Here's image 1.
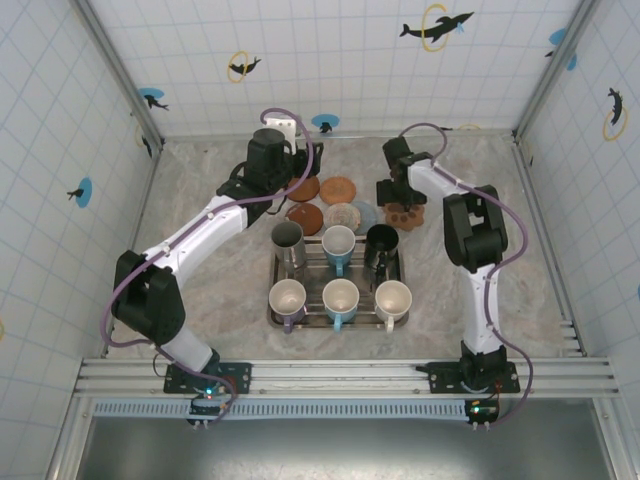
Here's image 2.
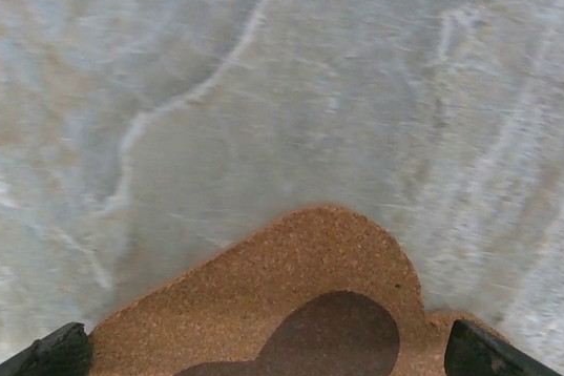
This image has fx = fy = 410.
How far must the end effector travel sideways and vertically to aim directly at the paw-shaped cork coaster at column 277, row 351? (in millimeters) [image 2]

2 millimetres to the right, 10 millimetres down

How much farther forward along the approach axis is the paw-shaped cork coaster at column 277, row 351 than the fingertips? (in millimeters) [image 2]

about 7 millimetres

